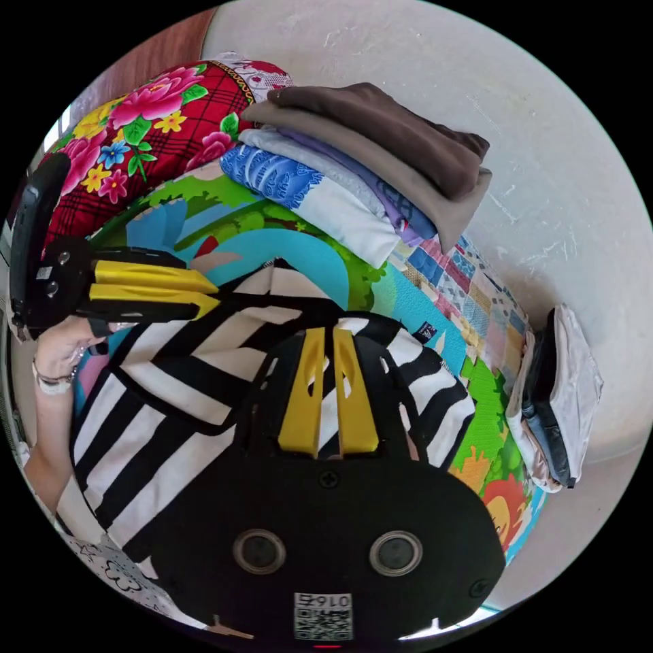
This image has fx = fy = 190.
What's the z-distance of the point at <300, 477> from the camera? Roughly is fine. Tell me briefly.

Somewhere near 5cm.

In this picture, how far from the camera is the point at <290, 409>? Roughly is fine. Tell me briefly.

Roughly 7cm from the viewpoint.

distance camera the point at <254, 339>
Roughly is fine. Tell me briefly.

Maybe 21cm.

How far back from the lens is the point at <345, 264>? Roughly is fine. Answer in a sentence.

I'd say 29cm.

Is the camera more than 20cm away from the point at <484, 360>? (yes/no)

yes

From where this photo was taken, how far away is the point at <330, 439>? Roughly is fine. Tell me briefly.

Around 19cm.

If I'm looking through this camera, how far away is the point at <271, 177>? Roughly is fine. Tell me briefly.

Maybe 25cm.

